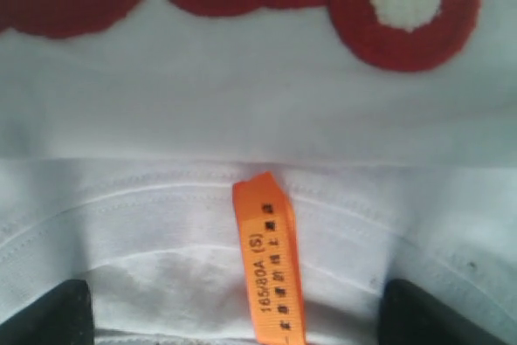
Input: Gripper-to-orange neck tag at (271, 262) alignment offset, please.
Output: Right by 0.9 centimeters, then up by 1.9 centimeters
Input: Estimate the distance from the camera to the orange neck tag at (271, 262).
Output: Approx. 10.6 centimeters
